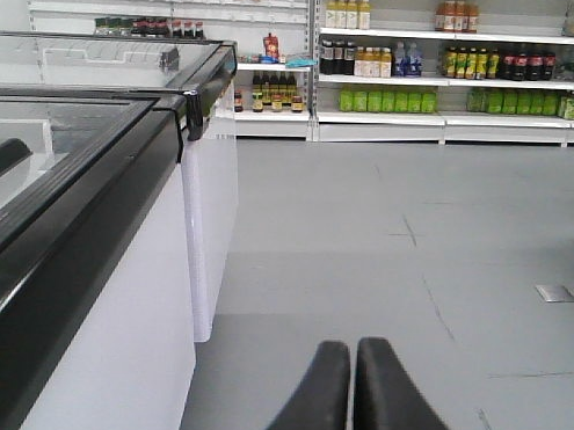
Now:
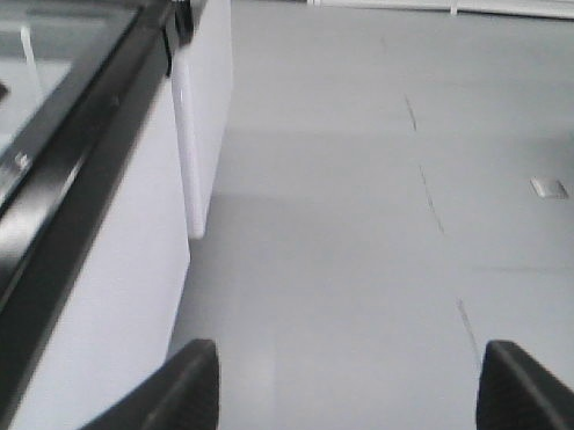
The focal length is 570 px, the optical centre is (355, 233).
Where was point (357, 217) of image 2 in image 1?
[364, 327]
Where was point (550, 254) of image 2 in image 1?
[566, 355]
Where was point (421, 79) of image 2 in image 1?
[416, 201]
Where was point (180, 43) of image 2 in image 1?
[189, 136]
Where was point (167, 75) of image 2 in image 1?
[177, 160]
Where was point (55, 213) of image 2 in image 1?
[69, 229]
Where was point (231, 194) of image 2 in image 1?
[235, 313]
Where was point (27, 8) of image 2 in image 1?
[47, 108]
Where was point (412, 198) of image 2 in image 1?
[418, 307]
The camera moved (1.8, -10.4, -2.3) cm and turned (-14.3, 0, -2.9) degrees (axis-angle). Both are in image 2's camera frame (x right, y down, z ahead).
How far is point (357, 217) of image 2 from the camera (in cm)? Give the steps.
Same point in image 1: (364, 327)
Lens distortion: small
Without the rotation = (364, 327) rotated by (14.3, 0, 2.9) degrees = (363, 184)
Shift in y = 184 - 217 = -33 px
Pixels from centre = 184 - 233 = -49 px
Depth = (focal length * move down - pixels from centre * move ahead) / shift = (570 * (-10.4) - (-49) * (-2.3)) / (-33) = (-5928 - 112.7) / (-33) = -6040.7 / (-33) = 183.1 cm
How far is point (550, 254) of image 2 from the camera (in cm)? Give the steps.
Same point in image 1: (566, 355)
Lens distortion: small
Without the rotation = (566, 355) rotated by (14.3, 0, 2.9) degrees = (558, 221)
Shift in y = 221 - 254 = -33 px
Pixels from centre = 221 - 233 = -12 px
Depth = (focal length * move down - pixels from centre * move ahead) / shift = (570 * (-10.4) - (-12) * (-2.3)) / (-33) = (-5928 - 27.6) / (-33) = -5955.6 / (-33) = 180.5 cm
